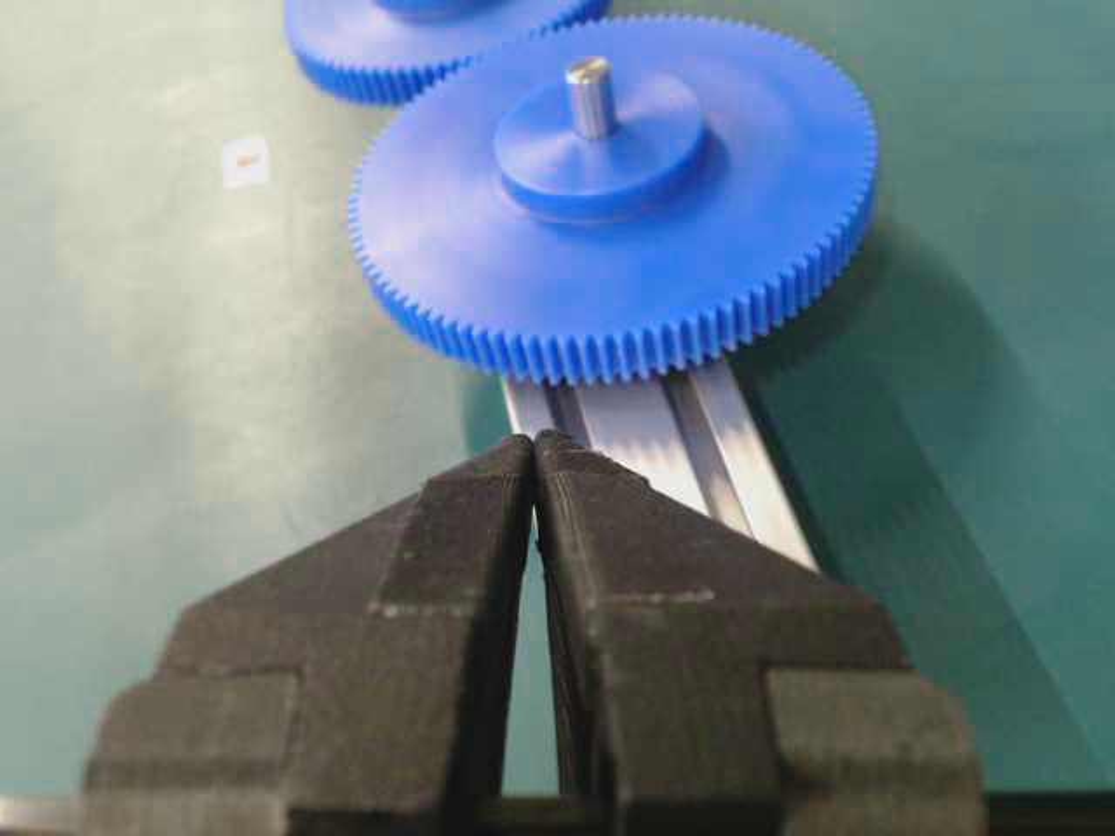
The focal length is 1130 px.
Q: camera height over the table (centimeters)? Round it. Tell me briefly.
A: The camera is 24 centimeters above the table.
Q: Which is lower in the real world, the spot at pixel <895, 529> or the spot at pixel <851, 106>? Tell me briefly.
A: The one that's lower is the spot at pixel <895, 529>.
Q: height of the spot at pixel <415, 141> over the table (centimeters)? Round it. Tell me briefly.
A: The spot at pixel <415, 141> is 5 centimeters above the table.
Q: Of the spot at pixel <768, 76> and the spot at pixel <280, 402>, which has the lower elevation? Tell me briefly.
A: The one that's lower is the spot at pixel <280, 402>.
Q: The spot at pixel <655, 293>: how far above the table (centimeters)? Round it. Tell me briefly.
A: Measured up from the table, the spot at pixel <655, 293> is at 5 centimeters.
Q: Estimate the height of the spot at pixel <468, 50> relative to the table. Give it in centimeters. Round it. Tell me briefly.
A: Measured up from the table, the spot at pixel <468, 50> is at 5 centimeters.
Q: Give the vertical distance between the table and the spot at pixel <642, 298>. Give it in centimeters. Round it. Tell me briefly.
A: The spot at pixel <642, 298> is 5 centimeters above the table.
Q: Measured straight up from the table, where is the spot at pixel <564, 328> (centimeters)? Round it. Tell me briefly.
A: Measured up from the table, the spot at pixel <564, 328> is at 5 centimeters.
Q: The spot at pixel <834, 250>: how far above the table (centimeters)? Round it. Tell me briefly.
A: Measured up from the table, the spot at pixel <834, 250> is at 5 centimeters.
